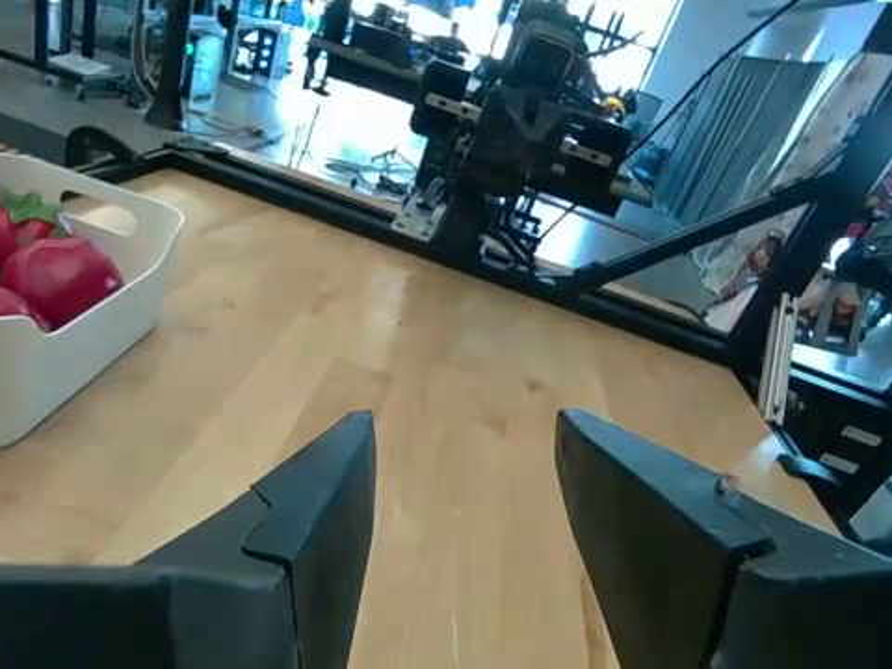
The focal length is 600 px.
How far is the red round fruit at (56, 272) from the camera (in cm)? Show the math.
Actual size ≈ 4.7 cm
Opposite edges: (37, 242), (83, 312)
Size in pixels = sqrt((83 - 37)^2 + (312 - 242)^2) = 84 px
Distance = focal length * actual size / size in pixels = 600 * 4.7 / 84 = 33.6 cm
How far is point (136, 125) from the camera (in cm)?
379.1
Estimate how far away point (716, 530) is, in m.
0.063
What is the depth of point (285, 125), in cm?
453.3
